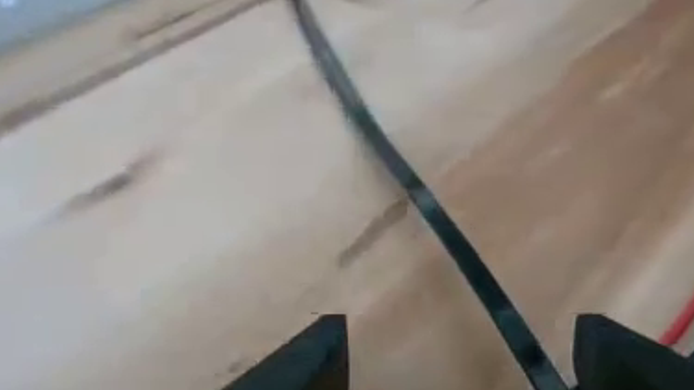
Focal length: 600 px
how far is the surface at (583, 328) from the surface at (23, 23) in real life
approximately 21.0 cm
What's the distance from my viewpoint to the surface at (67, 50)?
approximately 20.5 cm
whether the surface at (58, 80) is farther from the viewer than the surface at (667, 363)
yep
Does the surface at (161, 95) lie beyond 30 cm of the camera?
nope
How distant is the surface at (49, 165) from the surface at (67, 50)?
approximately 5.8 cm
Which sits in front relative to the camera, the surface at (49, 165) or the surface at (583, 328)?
the surface at (583, 328)
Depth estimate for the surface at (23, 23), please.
approximately 22.0 cm
